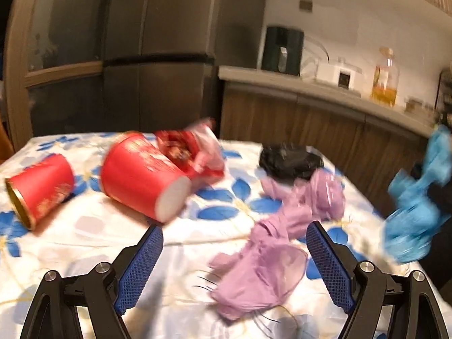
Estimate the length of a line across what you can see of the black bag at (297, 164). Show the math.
Actual size ~ 9.9 cm
Endpoints: (259, 159), (319, 168)
Size in pixels = sqrt((319 - 259)**2 + (168 - 159)**2) = 61 px
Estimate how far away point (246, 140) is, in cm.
91.2
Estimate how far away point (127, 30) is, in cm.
73.7
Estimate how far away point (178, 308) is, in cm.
11.9
